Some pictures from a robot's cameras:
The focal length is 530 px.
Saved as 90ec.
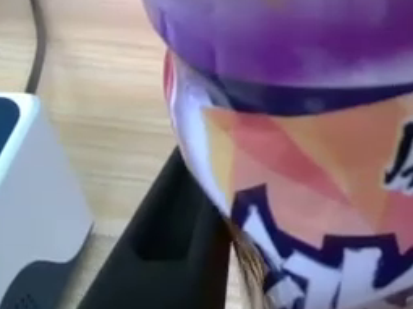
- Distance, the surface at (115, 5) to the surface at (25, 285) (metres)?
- 0.242m
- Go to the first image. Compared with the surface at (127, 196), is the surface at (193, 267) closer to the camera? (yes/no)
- yes
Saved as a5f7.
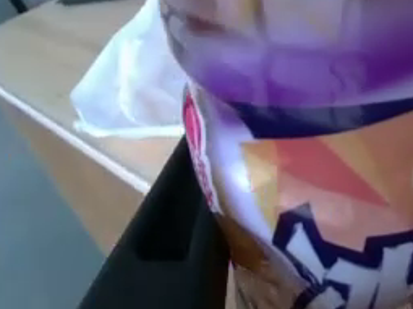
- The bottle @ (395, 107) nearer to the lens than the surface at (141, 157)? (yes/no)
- yes
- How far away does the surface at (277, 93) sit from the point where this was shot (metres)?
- 0.061m
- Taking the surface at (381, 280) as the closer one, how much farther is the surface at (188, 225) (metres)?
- 0.022m
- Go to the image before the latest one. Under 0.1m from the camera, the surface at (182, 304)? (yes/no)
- yes
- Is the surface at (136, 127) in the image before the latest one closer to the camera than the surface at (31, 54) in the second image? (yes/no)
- yes
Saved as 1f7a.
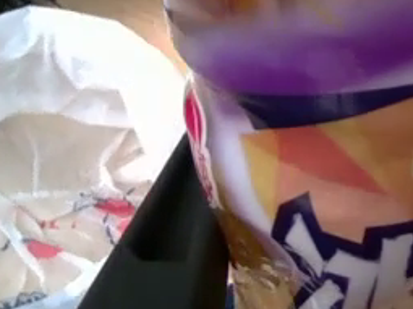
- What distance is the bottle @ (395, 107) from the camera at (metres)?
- 0.057m
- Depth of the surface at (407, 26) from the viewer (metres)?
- 0.052m
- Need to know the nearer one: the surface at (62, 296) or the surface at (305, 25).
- the surface at (305, 25)
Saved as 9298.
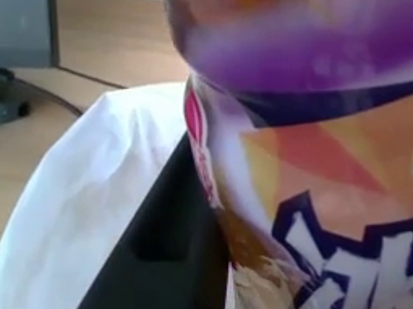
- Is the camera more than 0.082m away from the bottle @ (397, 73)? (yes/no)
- no
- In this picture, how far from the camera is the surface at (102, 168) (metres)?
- 0.296m
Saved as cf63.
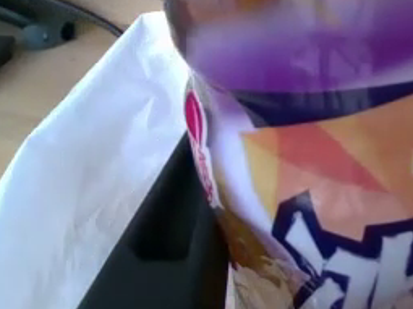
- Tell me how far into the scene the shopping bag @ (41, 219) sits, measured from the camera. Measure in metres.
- 0.139m
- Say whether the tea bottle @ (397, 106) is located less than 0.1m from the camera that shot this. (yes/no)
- yes
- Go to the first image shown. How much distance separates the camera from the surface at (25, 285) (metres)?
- 0.175m
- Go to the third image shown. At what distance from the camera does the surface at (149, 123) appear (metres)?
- 0.442m
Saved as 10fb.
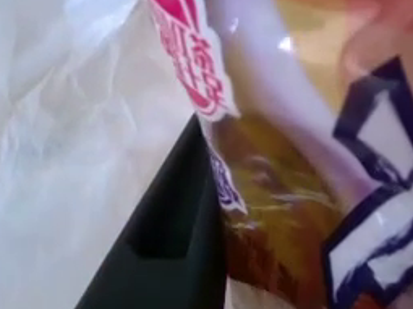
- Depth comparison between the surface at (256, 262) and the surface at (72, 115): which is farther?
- the surface at (72, 115)
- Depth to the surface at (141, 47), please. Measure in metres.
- 0.142m
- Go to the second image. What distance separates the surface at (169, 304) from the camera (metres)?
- 0.076m
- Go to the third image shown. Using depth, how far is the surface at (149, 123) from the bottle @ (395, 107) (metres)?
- 0.391m
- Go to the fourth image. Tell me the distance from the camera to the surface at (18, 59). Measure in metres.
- 0.445m
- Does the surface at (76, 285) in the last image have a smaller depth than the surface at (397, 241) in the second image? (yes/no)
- no
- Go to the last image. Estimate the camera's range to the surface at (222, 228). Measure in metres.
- 0.089m
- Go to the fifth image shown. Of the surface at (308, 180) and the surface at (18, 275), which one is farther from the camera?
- the surface at (18, 275)
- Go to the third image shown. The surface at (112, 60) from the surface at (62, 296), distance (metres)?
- 0.201m
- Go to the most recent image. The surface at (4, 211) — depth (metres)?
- 0.128m
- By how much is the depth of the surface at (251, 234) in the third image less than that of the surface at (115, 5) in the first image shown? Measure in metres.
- 0.292m
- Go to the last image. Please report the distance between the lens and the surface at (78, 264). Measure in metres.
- 0.149m
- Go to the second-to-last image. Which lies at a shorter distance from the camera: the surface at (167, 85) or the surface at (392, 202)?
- the surface at (392, 202)
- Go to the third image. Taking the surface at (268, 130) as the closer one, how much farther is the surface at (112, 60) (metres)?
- 0.395m
